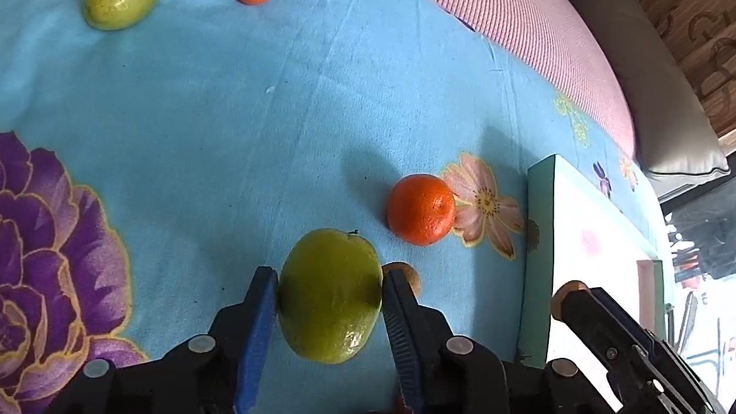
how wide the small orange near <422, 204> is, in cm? Approx. 3.7 centimetres
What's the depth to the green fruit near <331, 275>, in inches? Approx. 4.4 inches
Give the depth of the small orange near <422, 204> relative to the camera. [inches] Approx. 7.0 inches
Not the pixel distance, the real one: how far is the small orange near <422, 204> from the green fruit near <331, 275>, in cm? Approx. 8.4 centimetres
